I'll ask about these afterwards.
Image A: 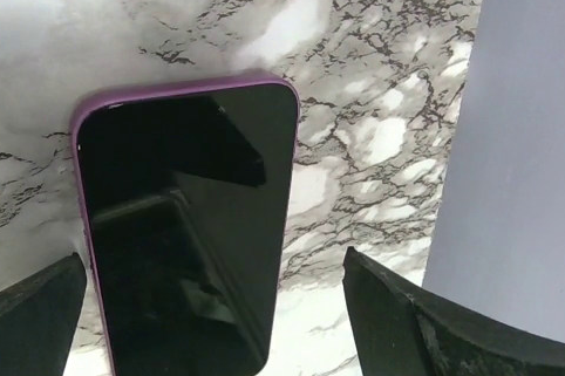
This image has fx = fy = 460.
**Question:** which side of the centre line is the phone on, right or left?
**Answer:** left

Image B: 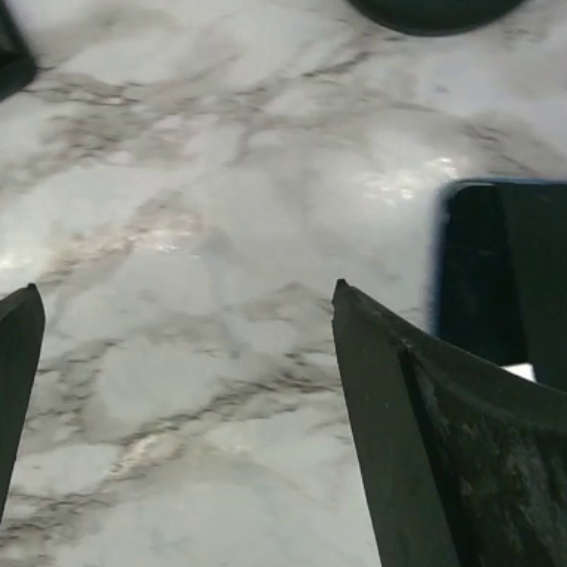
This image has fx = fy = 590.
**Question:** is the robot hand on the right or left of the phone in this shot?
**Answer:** left

